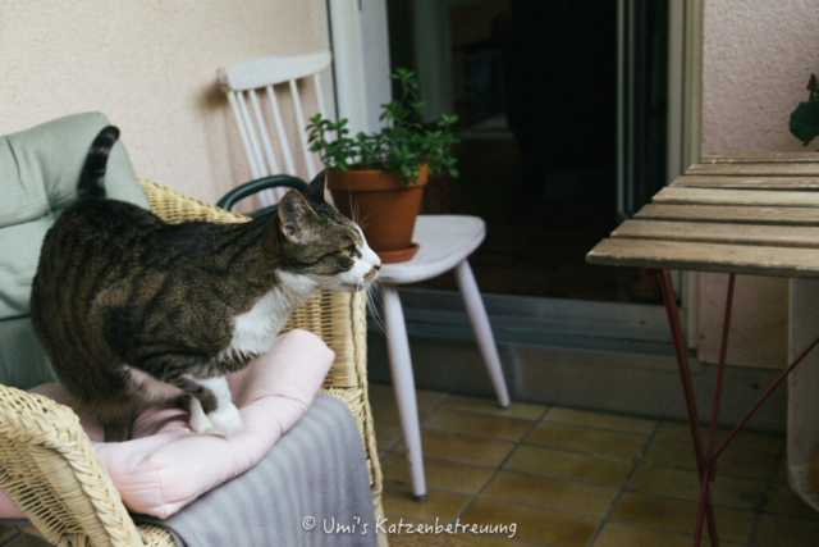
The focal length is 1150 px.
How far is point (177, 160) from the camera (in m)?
2.288
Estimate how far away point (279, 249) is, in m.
1.606
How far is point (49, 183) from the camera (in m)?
1.837
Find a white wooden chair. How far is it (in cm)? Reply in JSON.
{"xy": [429, 228], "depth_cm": 232.4}
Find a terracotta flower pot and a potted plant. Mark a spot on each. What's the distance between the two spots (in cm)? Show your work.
Terracotta flower pot: at (380, 208), depth ≈ 208.3 cm
Potted plant: at (384, 169), depth ≈ 207.9 cm
Gap across the image ≈ 6.9 cm
Depth gap = 208.3 − 207.9 = 0.4 cm
Straight-line distance = √(gap across the image² + depth gap²) = √(6.9² + 0.4²) = 6.9 cm
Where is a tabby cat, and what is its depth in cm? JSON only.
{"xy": [179, 296], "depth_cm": 161.7}
